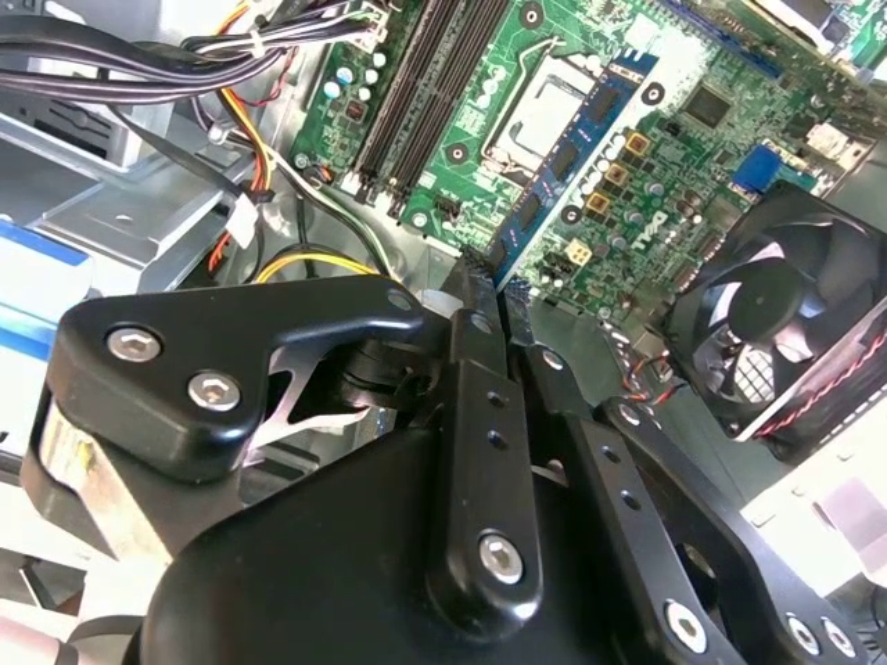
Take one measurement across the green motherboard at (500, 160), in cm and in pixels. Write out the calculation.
Physical size ≈ 28.5 cm
Edge pixels: (293, 160), (858, 160)
Size in pixels = 858 - 293 = 565 px
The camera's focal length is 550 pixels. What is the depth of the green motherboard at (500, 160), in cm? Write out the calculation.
Distance = focal length × physical size / size in pixels = 550 × 28.5 / 565 = 27.7 cm
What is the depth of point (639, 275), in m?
0.335
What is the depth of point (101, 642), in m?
0.374
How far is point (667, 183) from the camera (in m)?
0.306
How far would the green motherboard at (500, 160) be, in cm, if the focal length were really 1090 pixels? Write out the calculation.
Distance = focal length × physical size / size in pixels = 1090 × 28.5 / 565 = 55.0 cm
